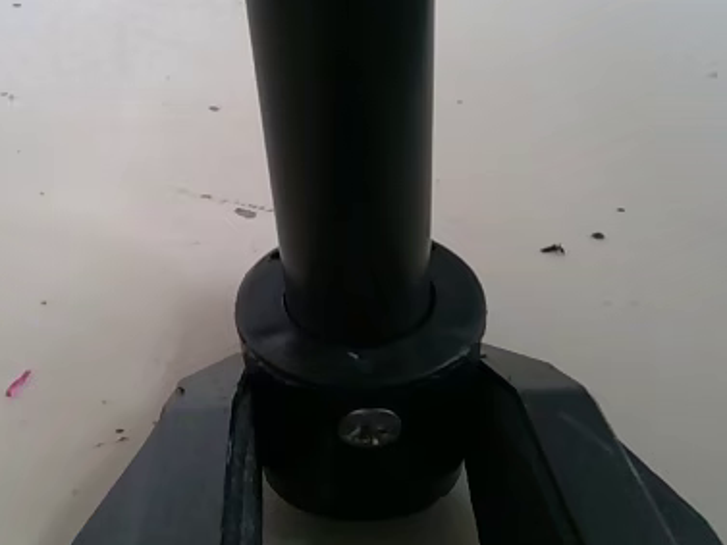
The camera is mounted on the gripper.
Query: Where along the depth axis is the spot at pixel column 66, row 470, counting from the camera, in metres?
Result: It's 0.099 metres away.
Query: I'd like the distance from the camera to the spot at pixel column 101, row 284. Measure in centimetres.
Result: I'd estimate 12.6 centimetres.
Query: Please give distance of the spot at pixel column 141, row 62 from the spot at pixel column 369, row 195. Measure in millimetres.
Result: Straight line: 129 millimetres.
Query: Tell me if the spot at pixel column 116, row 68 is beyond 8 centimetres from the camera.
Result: yes
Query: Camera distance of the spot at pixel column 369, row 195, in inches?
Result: Depth: 2.8 inches.
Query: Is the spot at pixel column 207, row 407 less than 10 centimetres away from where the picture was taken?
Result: yes
